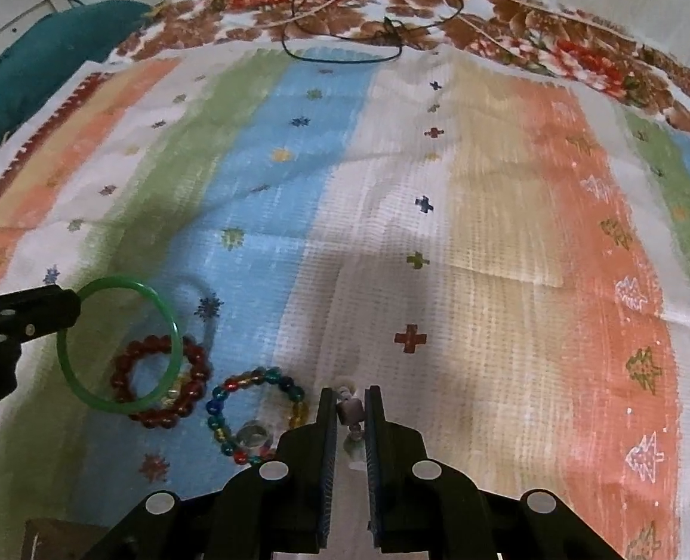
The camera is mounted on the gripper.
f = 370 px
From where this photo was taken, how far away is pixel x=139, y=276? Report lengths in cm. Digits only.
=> 26.4
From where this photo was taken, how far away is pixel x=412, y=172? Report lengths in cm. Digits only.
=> 30.8
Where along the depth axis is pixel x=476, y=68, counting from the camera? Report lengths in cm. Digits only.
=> 44.7
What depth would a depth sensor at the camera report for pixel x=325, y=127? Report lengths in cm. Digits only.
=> 36.0
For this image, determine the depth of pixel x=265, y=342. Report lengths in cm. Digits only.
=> 22.9
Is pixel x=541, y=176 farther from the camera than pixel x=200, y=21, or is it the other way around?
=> pixel x=200, y=21
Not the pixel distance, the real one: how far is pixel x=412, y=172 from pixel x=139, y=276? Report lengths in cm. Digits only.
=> 24.4
